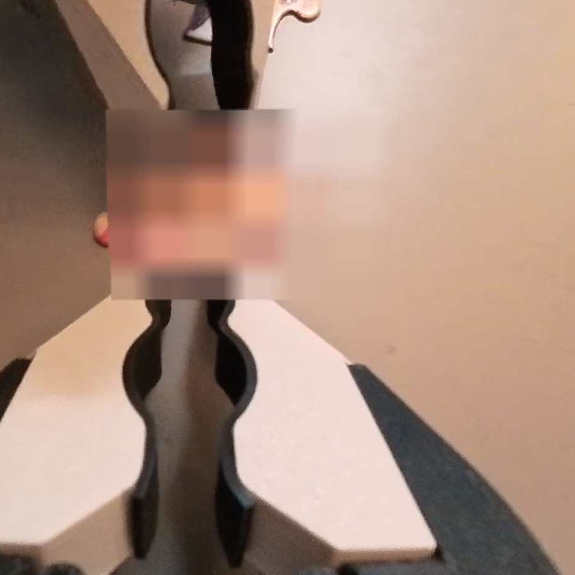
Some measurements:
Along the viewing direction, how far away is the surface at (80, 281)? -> 14.7 cm
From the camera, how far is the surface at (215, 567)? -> 12.9 cm
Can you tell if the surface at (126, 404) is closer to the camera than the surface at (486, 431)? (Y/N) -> Y
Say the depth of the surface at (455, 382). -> 15.6 cm
